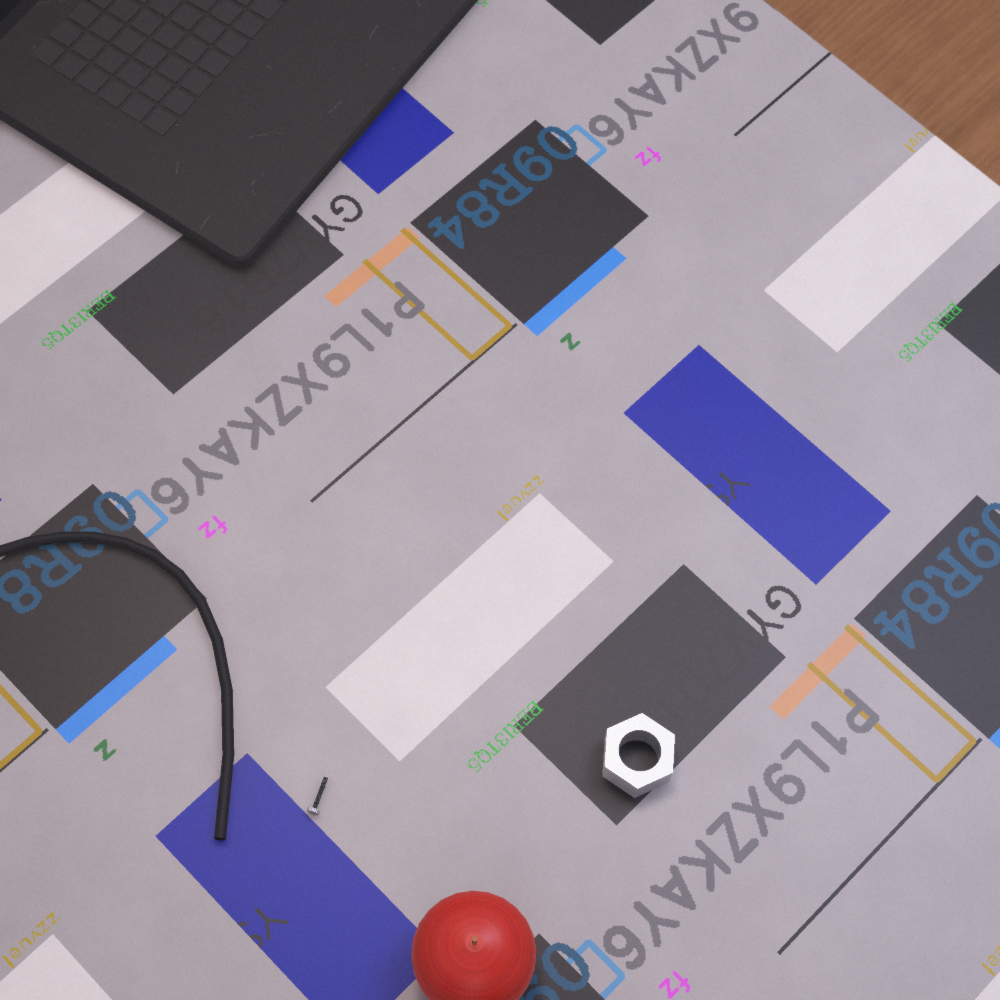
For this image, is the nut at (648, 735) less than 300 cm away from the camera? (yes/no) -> Yes
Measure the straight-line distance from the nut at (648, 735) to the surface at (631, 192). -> Approximately 37.4 cm
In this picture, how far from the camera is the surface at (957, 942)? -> Approximately 109.2 cm
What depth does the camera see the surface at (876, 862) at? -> Approximately 111.0 cm
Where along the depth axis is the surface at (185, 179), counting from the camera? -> Approximately 126.8 cm
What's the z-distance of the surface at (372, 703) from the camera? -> Approximately 114.1 cm
